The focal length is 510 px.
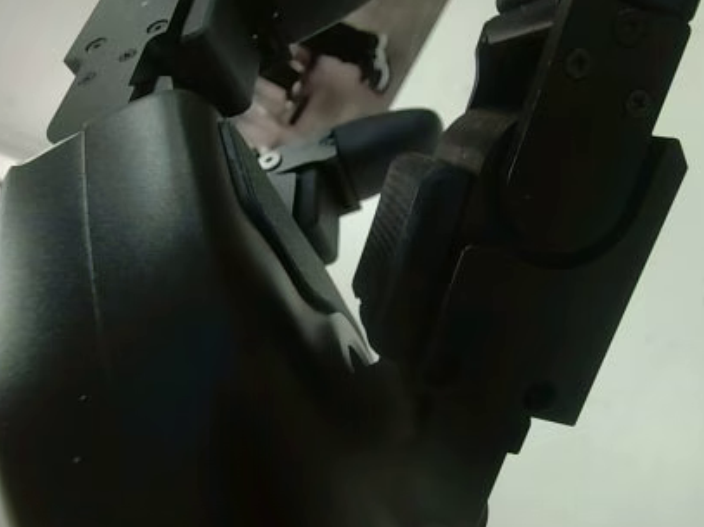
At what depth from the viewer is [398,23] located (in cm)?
270.0

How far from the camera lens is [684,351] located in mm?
211

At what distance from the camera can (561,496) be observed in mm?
245

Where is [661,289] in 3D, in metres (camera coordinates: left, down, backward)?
(-0.142, 0.012, -0.229)

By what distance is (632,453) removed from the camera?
8.64 inches

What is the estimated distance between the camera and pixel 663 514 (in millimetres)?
202

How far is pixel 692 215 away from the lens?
0.23 meters

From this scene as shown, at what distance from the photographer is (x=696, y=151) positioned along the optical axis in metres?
0.23

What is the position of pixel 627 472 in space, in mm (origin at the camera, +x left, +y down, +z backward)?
(-118, 90, -220)

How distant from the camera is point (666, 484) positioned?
0.20 m

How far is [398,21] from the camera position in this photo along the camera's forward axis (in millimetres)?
2710

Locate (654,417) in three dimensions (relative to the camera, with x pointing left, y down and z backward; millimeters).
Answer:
(-128, 65, -215)
